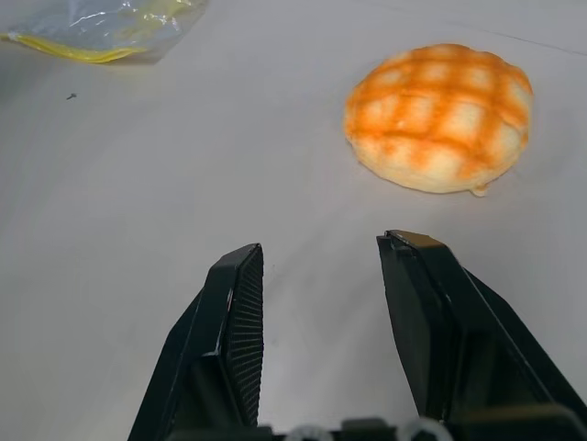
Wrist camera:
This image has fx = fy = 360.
Query: Does a 17 centimeters opening suffice to grasp the orange snack across its width? Answer in JSON.
Result: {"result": true}
Query: Range to the orange snack, in centimeters? Answer in JSON.
Result: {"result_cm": 17.1}
